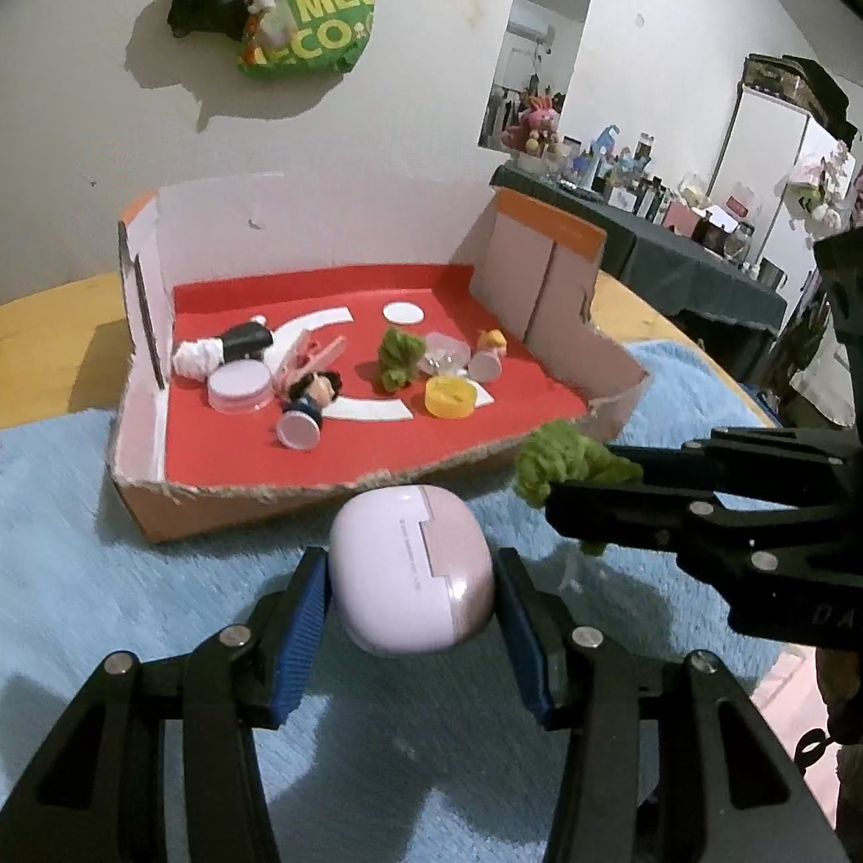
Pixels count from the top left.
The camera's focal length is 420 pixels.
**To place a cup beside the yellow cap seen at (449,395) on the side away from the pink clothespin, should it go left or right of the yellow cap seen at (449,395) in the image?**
Right.

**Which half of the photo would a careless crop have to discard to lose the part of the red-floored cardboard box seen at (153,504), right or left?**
Left.

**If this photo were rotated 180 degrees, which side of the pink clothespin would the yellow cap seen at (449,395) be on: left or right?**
Left.

